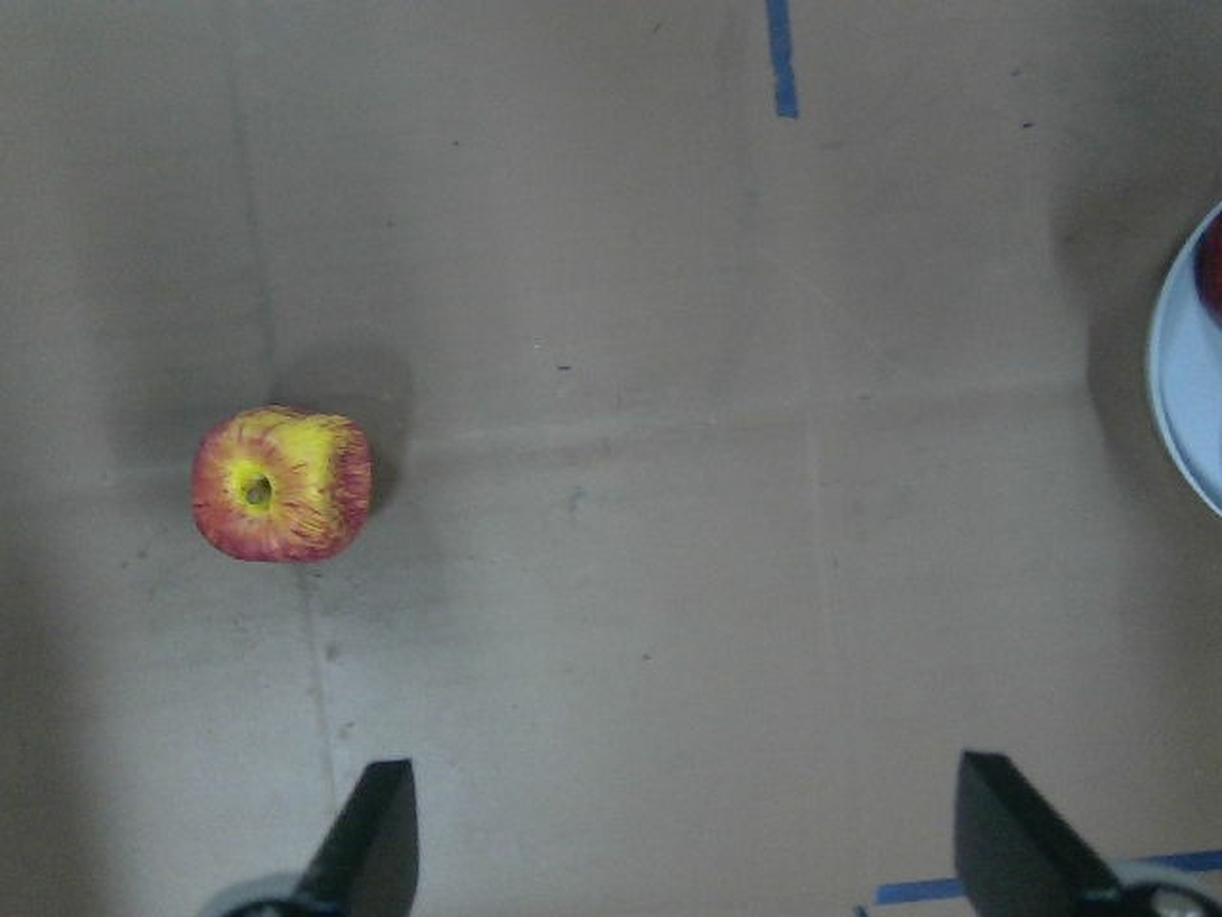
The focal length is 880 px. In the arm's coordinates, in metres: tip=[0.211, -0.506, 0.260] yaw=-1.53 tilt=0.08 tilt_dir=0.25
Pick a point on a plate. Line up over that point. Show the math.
Plate: at (1186, 335)
Going straight down, the gripper lands at: (652, 573)
Gap right in the image ~ 0.245 m
Gap up in the image ~ 0.105 m
Image right, in the arm's axes = (cos(yaw), sin(yaw)) = (cos(-1.53), sin(-1.53)) = (0.041, -0.999)
Image up, in the arm's axes = (-sin(yaw), cos(yaw)) = (0.999, 0.041)
Move = gap right * image right + gap up * image up = 0.245 * (0.041, -0.999) + 0.105 * (0.999, 0.041) = (0.115, -0.240) m
Target = tip + move = (0.211, -0.506) + (0.115, -0.240) = (0.326, -0.746) m
Length of the move = sqrt(0.115**2 + (-0.240)**2) = 0.266 m
Already lined up (within 0.02 m)? 0.266 >= 0.02, so no
